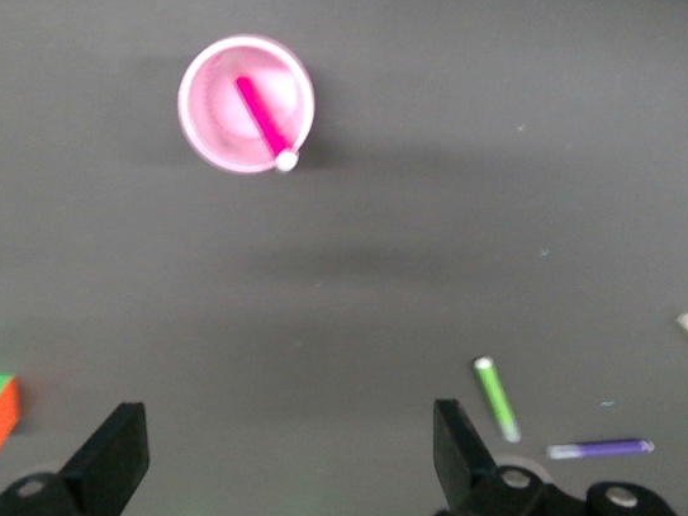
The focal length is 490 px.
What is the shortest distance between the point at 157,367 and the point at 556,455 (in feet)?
1.665

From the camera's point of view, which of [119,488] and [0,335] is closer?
[119,488]

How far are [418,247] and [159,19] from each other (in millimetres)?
309

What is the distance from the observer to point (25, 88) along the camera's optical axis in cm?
38.3

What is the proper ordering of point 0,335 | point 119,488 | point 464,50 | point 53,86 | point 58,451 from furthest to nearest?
point 58,451 → point 0,335 → point 464,50 → point 53,86 → point 119,488

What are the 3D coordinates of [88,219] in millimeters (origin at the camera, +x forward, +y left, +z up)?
(434, 232, 34)

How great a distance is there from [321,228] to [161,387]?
24.3 centimetres

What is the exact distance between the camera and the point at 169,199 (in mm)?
438

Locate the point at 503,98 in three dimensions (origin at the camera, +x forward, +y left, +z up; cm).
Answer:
(44.9, -14.5, 14.5)

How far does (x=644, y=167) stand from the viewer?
49.9cm

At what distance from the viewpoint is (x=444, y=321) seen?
0.537 metres

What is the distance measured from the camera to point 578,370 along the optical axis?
1.950 ft

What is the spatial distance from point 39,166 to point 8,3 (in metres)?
0.127

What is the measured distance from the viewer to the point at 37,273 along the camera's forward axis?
446mm

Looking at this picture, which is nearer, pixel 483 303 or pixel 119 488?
pixel 119 488

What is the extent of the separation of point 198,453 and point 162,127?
36.7cm

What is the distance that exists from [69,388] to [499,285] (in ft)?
1.528

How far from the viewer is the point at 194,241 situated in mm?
457

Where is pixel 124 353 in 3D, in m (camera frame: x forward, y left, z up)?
(0.493, 0.224, -0.097)

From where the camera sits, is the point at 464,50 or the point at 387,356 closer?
the point at 464,50

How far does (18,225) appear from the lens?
42.5cm

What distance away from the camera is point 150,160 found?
42.1 cm

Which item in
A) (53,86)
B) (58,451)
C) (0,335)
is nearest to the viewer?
(53,86)
